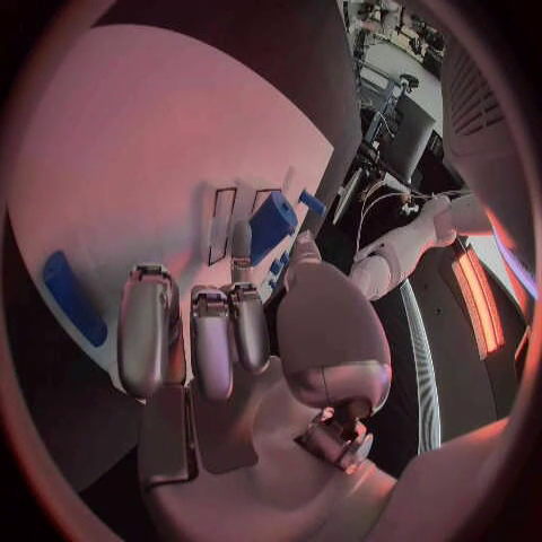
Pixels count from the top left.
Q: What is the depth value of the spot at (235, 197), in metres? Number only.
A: 0.102
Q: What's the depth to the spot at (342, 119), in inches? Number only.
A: 8.3
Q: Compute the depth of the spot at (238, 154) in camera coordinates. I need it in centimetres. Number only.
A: 9.9
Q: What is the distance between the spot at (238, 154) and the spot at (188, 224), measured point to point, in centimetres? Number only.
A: 5.5
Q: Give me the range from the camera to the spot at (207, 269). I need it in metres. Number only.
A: 0.141
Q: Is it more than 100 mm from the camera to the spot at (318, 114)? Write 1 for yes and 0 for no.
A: 1
